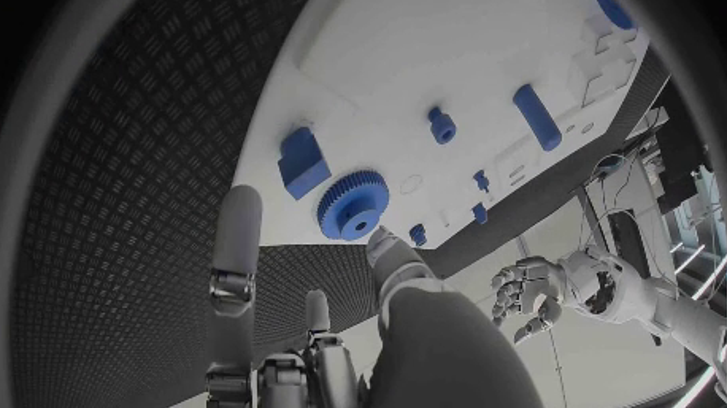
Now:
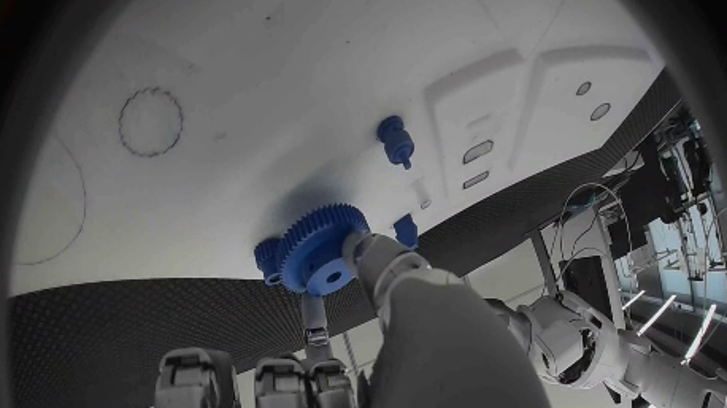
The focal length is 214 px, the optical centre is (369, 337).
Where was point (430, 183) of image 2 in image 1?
[493, 183]
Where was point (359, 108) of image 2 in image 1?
[468, 167]
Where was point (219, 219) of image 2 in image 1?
[405, 212]
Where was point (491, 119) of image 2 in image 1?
[523, 152]
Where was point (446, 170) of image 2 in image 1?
[501, 177]
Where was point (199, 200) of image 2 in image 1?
[404, 205]
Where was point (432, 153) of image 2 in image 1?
[495, 172]
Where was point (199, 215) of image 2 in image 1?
[400, 211]
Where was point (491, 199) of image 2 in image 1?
[531, 178]
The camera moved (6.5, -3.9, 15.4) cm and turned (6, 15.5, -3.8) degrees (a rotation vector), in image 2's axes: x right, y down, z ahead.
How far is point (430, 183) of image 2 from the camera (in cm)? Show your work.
In image 1: (493, 183)
Lens distortion: too large to triangulate
Estimated depth ≈ 15.2 cm
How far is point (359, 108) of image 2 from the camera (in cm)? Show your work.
In image 1: (468, 167)
Lens distortion: too large to triangulate
Estimated depth ≈ 7.5 cm
